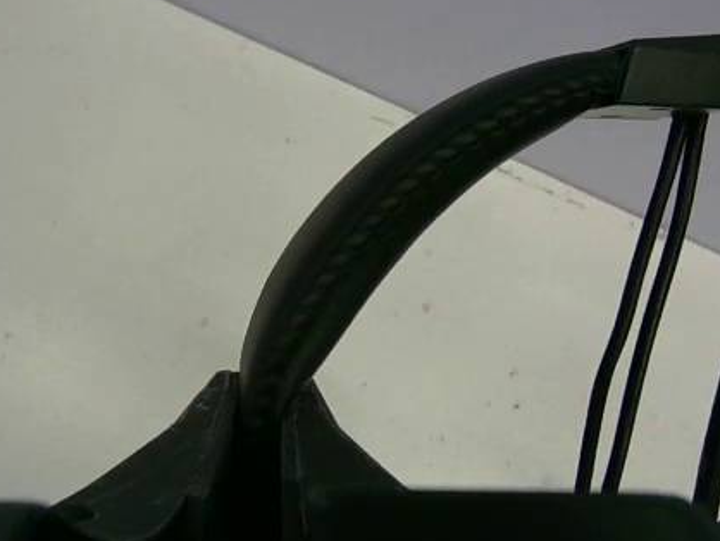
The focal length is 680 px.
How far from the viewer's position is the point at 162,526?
0.059m

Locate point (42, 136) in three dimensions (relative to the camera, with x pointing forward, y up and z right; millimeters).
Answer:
(512, 106, -250)

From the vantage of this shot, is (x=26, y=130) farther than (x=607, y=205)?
No

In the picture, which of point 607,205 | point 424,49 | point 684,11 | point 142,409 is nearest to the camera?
point 684,11

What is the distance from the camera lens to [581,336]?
23.22 inches

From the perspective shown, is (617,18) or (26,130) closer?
(617,18)

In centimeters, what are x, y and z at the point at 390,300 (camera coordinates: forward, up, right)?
(55.3, -2.5, 2.3)

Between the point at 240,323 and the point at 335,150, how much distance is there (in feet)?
0.556

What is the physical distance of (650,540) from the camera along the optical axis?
0.112 ft

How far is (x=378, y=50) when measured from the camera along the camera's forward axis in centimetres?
55.1

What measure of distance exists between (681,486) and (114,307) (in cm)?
48.4

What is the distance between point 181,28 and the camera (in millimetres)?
569

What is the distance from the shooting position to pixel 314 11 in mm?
532

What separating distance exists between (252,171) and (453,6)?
0.195 meters

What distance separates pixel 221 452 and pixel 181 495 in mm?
20

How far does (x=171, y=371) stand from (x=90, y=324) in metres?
0.070

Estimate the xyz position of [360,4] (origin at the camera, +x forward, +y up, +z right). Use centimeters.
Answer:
(51.0, 19.6, -0.1)

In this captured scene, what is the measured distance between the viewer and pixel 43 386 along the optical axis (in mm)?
463

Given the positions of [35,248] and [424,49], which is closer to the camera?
[35,248]

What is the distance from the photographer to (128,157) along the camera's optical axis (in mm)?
526

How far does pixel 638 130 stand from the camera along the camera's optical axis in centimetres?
53.8

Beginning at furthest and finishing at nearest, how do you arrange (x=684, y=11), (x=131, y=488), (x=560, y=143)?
1. (x=560, y=143)
2. (x=684, y=11)
3. (x=131, y=488)

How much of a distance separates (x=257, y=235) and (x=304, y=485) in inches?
18.31
